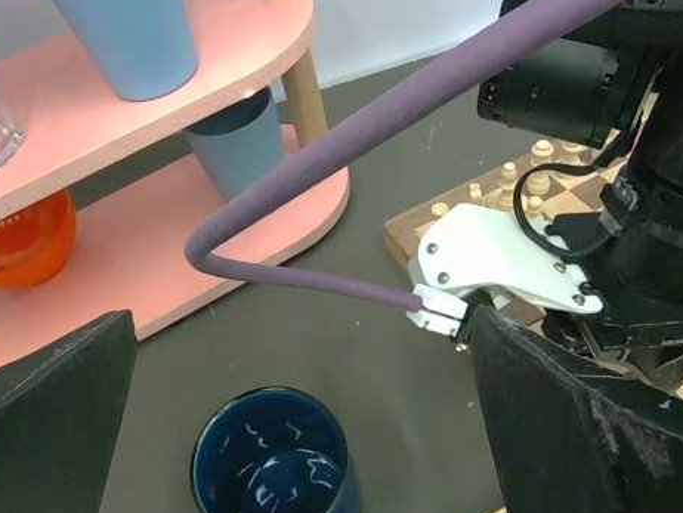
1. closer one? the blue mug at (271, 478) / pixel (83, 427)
Pixel (83, 427).
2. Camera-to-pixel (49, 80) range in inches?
About 15.8 inches.
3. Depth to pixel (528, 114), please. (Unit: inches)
About 9.3 inches.
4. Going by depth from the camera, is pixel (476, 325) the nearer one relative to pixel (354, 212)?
Yes.
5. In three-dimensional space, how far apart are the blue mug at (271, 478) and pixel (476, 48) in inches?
About 13.2 inches.
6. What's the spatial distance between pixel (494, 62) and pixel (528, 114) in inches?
About 5.5 inches.
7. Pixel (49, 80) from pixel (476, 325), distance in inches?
About 15.1 inches.
